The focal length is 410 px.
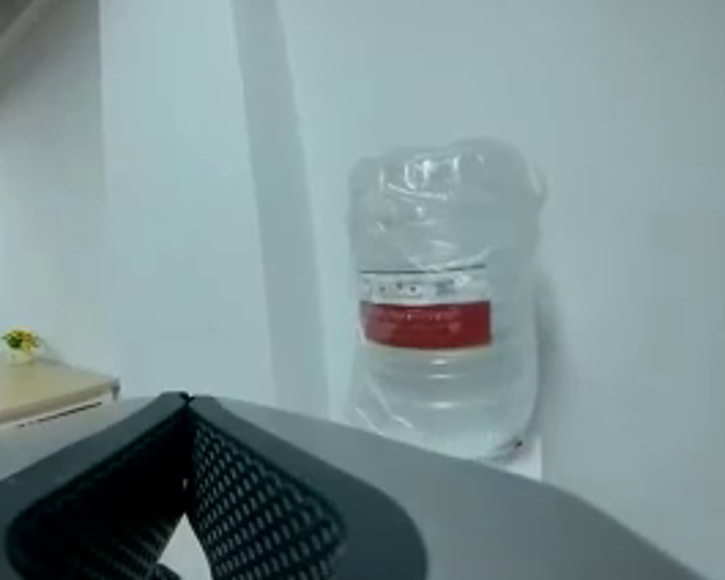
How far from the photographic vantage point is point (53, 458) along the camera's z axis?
6.9 cm

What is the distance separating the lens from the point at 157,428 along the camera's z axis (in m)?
0.095

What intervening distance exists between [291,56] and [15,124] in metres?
1.741

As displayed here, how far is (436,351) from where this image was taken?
0.577 metres

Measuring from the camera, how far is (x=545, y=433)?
37.20 inches

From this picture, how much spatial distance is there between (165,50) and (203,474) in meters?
1.101

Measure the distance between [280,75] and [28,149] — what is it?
5.056 feet

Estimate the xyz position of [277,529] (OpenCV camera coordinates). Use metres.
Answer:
(-0.014, 0.049, 0.081)

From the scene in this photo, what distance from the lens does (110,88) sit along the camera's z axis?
94.9cm

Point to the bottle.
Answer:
(436, 305)

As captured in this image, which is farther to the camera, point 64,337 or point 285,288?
point 64,337

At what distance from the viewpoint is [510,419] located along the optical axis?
1.998 ft

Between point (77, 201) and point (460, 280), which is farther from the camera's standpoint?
point (77, 201)

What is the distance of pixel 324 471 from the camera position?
0.084 metres

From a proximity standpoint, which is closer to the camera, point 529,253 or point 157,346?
point 529,253

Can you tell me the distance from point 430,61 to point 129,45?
2.712ft

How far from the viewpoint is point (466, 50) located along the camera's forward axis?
87.0cm

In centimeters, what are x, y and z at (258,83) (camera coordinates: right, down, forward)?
(-21.7, -47.7, 86.3)
